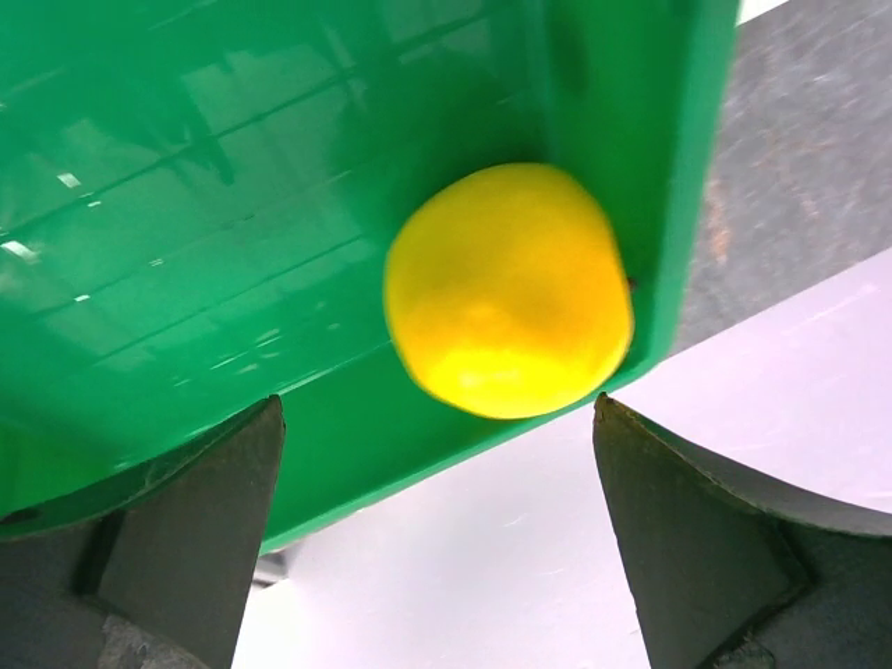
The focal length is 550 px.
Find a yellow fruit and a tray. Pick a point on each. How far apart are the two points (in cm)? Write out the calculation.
Yellow fruit: at (505, 290), depth ~ 14.8 cm
Tray: at (209, 209), depth ~ 16.0 cm
Offset across the image ~ 8.9 cm
Depth offset = 16.0 - 14.8 = 1.2 cm
Distance = sqrt(offset across the image**2 + depth offset**2) = sqrt(8.9**2 + 1.2**2) = 9.0 cm
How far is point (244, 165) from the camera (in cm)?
15.3
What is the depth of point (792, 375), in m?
0.368
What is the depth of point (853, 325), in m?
0.371
